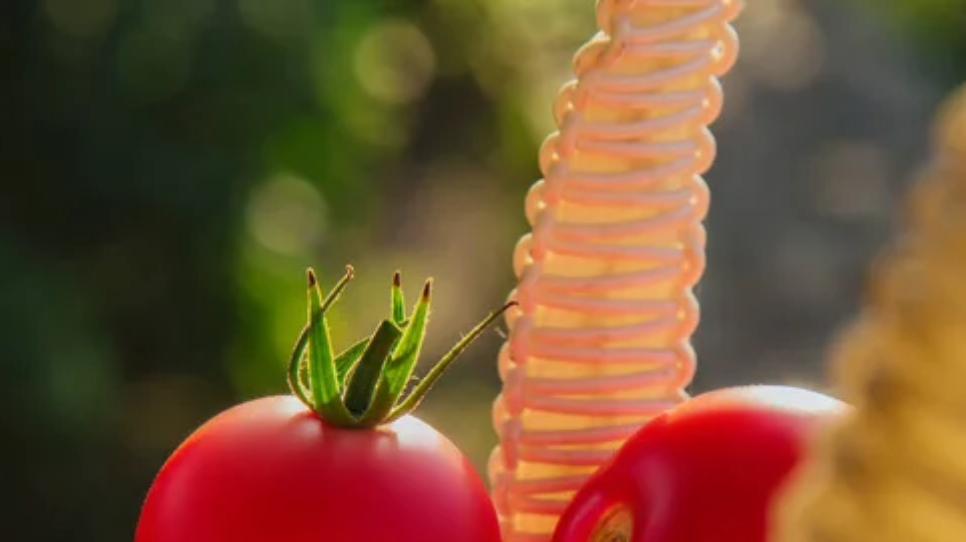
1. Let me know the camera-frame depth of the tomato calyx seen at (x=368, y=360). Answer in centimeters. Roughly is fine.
Around 39 centimeters.
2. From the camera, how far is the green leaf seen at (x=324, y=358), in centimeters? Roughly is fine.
I'd estimate 39 centimeters.
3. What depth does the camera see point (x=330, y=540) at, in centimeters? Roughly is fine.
38 centimeters or so.
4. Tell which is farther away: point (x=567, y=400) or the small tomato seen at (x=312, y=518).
Point (x=567, y=400) lies farther out.
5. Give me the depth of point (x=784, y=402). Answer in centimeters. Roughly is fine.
Somewhere near 40 centimeters.
